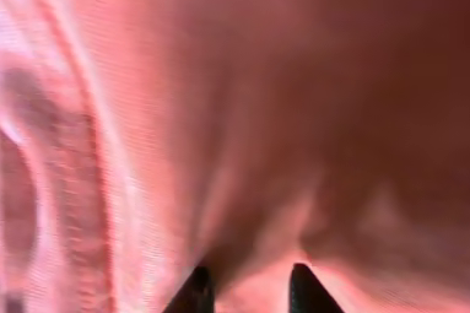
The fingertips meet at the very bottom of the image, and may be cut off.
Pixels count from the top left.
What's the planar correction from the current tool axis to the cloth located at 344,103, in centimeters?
2.2 to the right, 4.4 up

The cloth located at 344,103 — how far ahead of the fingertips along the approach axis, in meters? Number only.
0.015

